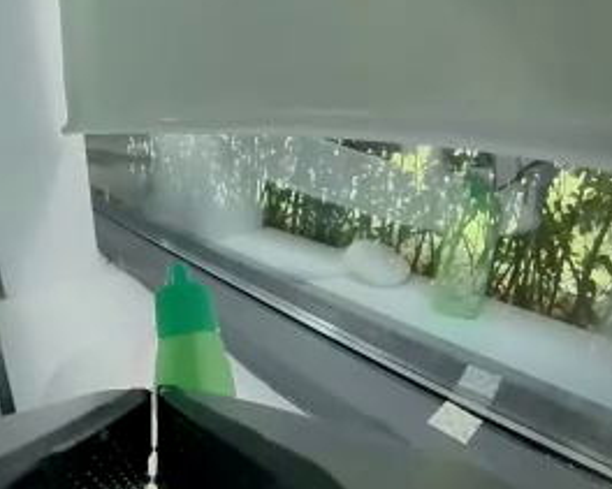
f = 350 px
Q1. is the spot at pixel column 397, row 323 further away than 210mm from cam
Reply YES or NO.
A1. YES

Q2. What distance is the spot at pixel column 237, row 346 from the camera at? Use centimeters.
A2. 48.5

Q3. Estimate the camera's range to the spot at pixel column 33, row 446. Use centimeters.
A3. 5.4

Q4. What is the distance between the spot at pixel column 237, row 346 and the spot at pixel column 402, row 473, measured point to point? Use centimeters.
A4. 44.3

